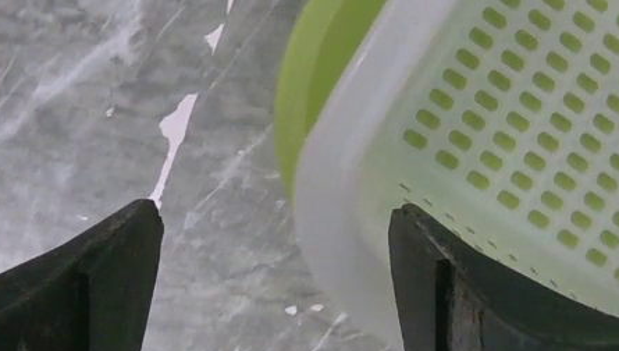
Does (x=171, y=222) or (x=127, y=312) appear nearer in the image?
(x=127, y=312)

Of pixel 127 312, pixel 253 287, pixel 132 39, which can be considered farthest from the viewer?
pixel 253 287

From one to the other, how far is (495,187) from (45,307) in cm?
20.3

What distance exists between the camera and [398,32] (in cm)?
14.1

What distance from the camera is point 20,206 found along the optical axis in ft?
0.783

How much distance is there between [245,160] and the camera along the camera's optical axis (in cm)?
24.6

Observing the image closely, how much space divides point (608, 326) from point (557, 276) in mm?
198

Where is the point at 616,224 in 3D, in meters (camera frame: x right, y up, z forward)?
(0.131, -0.021, 0.260)

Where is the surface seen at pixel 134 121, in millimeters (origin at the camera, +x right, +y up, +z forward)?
(-70, 21, 238)

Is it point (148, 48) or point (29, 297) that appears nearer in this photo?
point (29, 297)

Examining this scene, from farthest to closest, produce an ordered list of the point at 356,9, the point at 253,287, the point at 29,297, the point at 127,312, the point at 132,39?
the point at 253,287 > the point at 132,39 > the point at 356,9 > the point at 127,312 > the point at 29,297

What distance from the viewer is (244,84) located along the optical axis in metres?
0.240

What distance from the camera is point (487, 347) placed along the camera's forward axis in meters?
0.073

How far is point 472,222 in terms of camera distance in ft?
0.828

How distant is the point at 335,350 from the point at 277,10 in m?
0.145

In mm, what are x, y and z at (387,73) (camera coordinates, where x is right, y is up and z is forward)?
(18, 24, 143)

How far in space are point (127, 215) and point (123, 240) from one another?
17 millimetres

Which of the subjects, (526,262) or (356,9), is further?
(526,262)

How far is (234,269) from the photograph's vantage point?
25.3 centimetres

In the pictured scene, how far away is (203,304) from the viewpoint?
0.254 meters

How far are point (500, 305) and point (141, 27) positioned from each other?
0.191m

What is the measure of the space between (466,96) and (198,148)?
4.32 inches

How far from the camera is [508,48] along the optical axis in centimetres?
24.0
